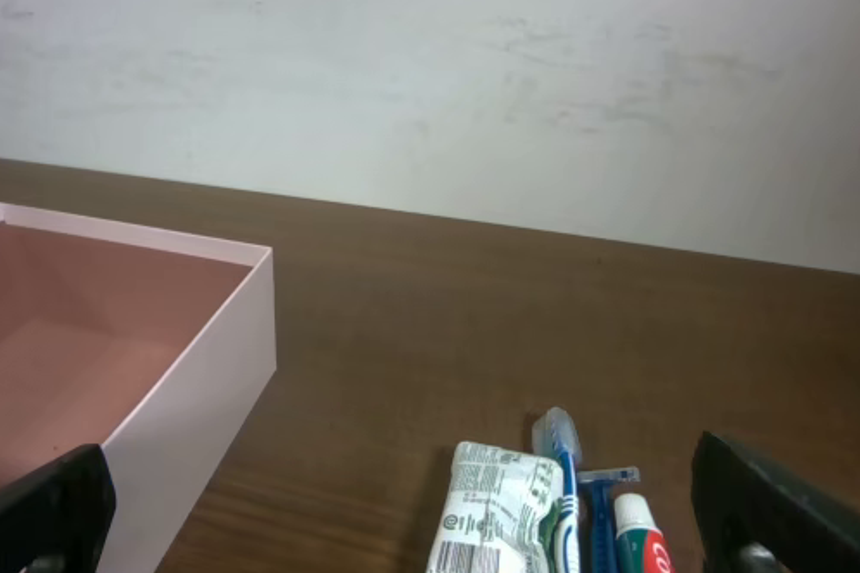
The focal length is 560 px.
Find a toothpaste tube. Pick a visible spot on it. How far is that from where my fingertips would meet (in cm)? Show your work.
Where the fingertips would meet: at (379, 474), depth ~ 9.5 cm
Toothpaste tube: at (639, 541), depth ~ 25.6 cm
Forward = object depth - fingertip depth = 25.6 - 9.5 = 16.1 cm
Right of the fingertips ~ 12.0 cm
Down from the fingertips ~ 9.1 cm
Total distance = sqrt(forward**2 + right**2 + down**2) = sqrt(16.1**2 + 12.0**2 + 9.1**2) = 22.0 cm
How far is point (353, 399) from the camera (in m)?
0.359
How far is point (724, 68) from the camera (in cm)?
51.2
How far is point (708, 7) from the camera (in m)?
0.493
